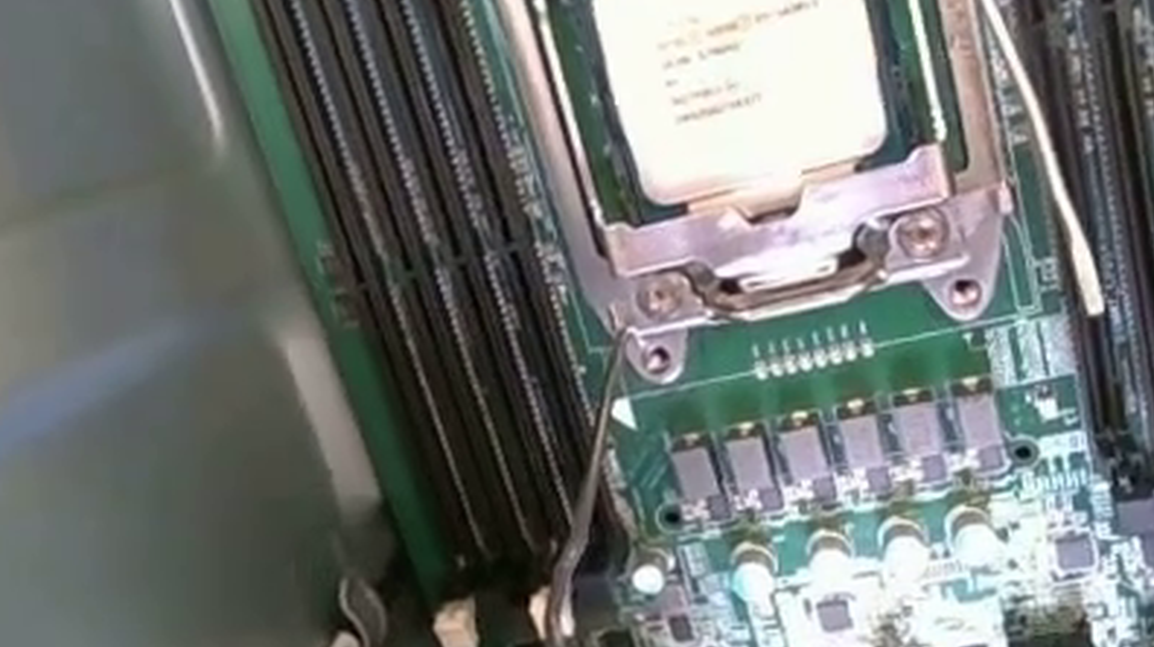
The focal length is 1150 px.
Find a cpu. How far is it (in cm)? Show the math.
Location: (738, 59)
Edges: (610, 92), (870, 27)
Size in pixels = sqrt((870 - 610)^2 + (92 - 27)^2) = 268 px
Physical size ≈ 4.3 cm
Depth = focal length * physical size / size in pixels = 1150 * 4.3 / 268 = 18.5 cm
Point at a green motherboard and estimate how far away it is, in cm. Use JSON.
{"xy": [963, 534], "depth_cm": 20.6}
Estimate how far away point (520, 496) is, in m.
0.227
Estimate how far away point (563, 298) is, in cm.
21.4
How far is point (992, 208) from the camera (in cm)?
19.2
